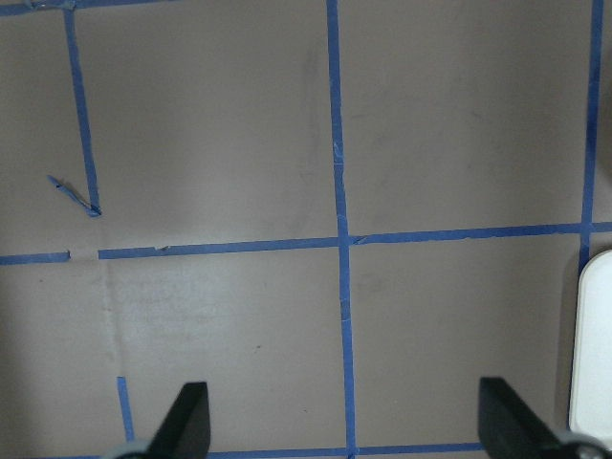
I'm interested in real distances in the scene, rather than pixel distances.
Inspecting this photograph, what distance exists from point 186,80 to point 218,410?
0.35 m

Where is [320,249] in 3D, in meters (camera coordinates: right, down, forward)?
(0.013, 0.020, 0.450)

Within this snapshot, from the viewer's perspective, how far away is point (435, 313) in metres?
0.46

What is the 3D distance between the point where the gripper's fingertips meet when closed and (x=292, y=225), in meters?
0.29

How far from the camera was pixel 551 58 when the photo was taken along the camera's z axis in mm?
407

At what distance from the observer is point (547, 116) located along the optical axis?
0.42 meters

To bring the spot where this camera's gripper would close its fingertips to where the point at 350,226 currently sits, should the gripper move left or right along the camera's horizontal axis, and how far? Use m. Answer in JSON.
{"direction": "right", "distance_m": 0.031}

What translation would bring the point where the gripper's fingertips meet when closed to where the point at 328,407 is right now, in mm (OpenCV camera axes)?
(11, 137, 326)

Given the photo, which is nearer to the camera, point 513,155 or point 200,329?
point 513,155

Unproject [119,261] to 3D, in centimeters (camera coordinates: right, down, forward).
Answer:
(-19.4, 3.3, 45.7)

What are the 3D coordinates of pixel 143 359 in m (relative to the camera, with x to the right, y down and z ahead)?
(-0.177, 0.140, 0.480)

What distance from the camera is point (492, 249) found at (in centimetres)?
44.5

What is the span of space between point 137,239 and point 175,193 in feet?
0.21

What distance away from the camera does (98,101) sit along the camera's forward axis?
0.43m

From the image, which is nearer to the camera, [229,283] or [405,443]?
[229,283]

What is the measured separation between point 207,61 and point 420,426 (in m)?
0.44

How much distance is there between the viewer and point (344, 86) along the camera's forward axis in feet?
1.37

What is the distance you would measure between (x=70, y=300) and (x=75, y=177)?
13.1 centimetres

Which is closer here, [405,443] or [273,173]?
[273,173]

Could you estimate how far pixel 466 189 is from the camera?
0.43 meters

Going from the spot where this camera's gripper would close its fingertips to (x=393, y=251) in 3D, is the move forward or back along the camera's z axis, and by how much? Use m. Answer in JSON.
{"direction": "forward", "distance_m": 0.289}

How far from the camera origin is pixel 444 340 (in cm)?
46.7

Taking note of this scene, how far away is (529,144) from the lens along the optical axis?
16.69 inches

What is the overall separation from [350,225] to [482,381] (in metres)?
0.31

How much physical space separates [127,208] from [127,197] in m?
0.01
